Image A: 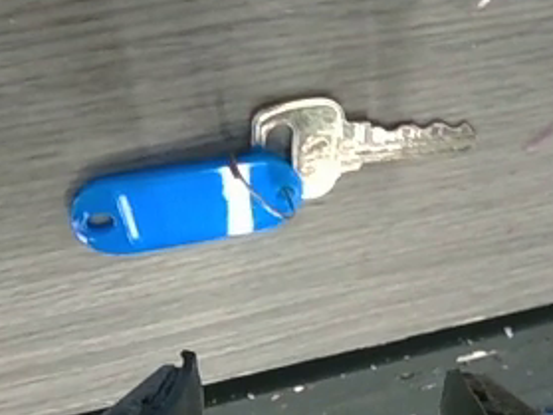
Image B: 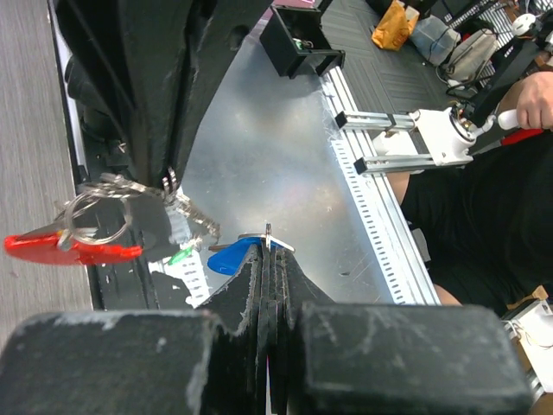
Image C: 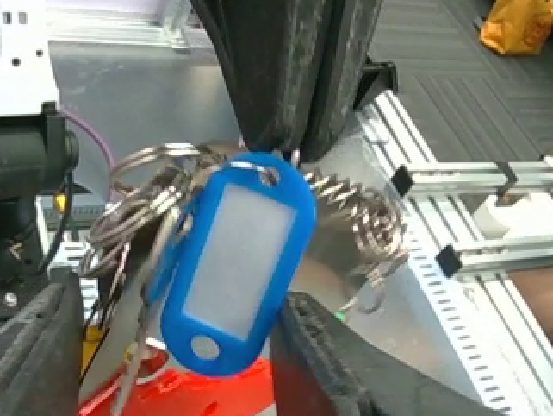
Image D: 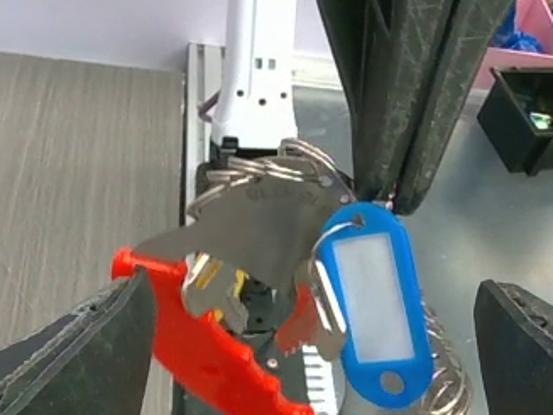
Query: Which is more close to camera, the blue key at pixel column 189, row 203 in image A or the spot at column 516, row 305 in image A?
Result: blue key at pixel column 189, row 203 in image A
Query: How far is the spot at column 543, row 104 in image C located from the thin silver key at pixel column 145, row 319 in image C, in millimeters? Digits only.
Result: 3020
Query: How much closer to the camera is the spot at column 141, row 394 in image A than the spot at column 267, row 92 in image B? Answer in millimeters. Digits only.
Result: 546
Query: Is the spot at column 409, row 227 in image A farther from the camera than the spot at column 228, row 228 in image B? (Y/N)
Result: N
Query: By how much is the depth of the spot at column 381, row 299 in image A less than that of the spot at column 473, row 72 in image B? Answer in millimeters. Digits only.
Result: 3046
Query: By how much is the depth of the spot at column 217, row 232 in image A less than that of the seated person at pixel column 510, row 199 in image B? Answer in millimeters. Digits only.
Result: 704
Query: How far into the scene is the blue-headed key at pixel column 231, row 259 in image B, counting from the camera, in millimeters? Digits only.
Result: 163
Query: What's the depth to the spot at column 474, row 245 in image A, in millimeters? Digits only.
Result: 206
